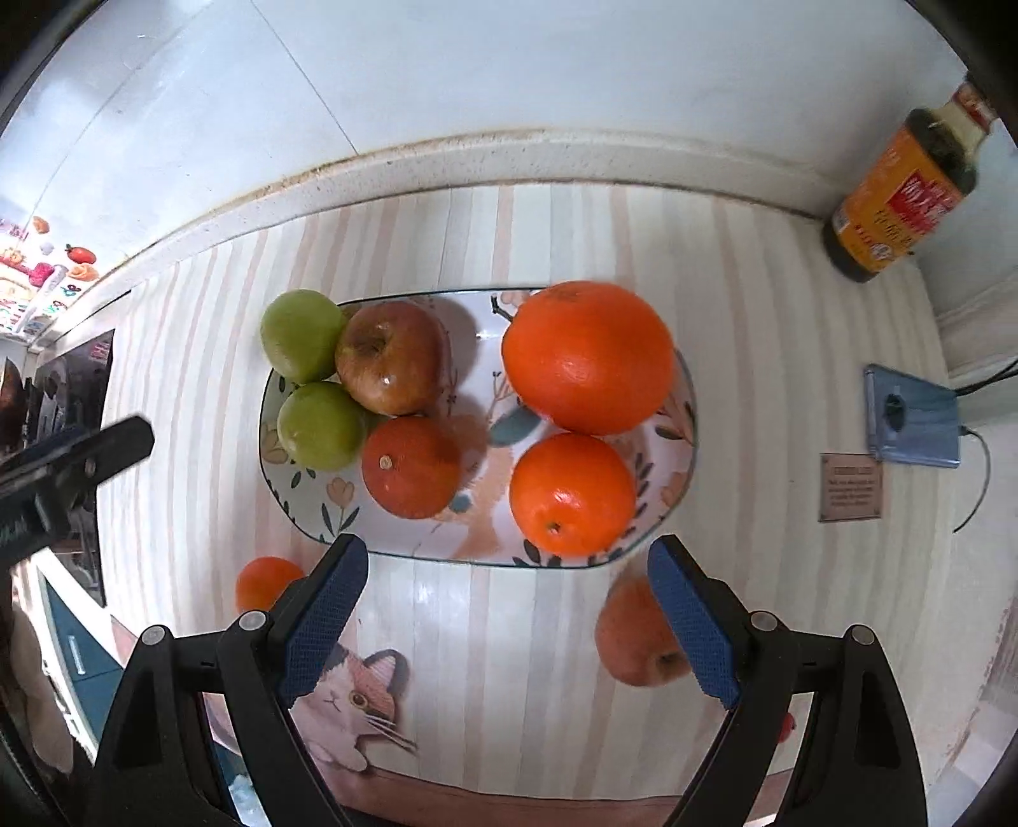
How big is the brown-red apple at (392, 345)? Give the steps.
Actual span: about 5.9 cm
Edges: (381, 414), (400, 301)
Span in pixels = sqrt((400 - 381)^2 + (414 - 301)^2) = 115 px
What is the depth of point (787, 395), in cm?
21.4
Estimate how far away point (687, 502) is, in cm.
21.7
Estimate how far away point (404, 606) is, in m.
0.232
